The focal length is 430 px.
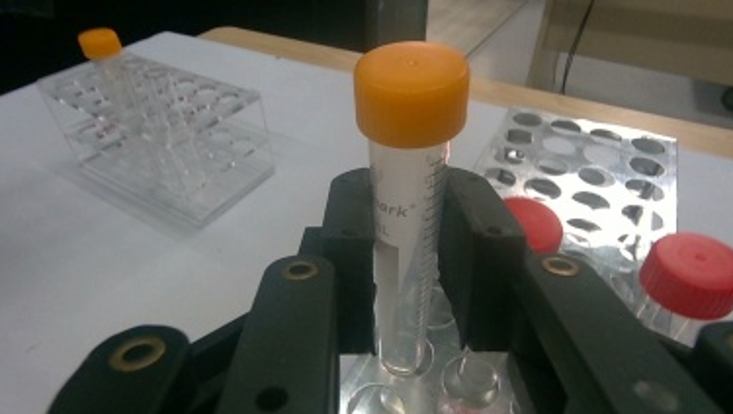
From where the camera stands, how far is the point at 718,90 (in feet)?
6.319

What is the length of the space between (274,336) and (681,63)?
1636 mm

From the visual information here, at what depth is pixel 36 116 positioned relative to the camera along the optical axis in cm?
43.4

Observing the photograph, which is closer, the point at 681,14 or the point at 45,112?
the point at 45,112

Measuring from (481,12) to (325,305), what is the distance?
3.181 metres

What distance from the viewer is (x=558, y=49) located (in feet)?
4.702

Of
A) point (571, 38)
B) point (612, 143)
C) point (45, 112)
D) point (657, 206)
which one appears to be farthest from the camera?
point (571, 38)

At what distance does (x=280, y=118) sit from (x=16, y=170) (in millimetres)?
227

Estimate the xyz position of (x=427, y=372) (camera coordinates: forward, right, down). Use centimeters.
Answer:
(14.5, 2.1, 5.7)

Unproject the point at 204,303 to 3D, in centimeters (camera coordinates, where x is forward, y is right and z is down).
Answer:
(25.8, -9.8, 5.9)

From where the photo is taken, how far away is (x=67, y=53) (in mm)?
786

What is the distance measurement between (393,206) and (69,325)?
0.819 ft

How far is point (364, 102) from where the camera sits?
0.071m

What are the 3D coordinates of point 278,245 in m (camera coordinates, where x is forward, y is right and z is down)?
(0.294, -0.060, 0.026)

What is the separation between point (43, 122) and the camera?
425mm

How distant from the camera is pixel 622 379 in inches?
1.91

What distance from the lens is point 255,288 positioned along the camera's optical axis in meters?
0.266

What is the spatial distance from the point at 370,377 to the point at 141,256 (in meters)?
0.211

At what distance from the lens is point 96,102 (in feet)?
1.011

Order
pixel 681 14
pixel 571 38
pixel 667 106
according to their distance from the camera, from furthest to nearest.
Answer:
pixel 667 106
pixel 571 38
pixel 681 14

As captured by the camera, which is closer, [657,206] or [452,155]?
[657,206]

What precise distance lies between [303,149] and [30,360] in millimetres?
238
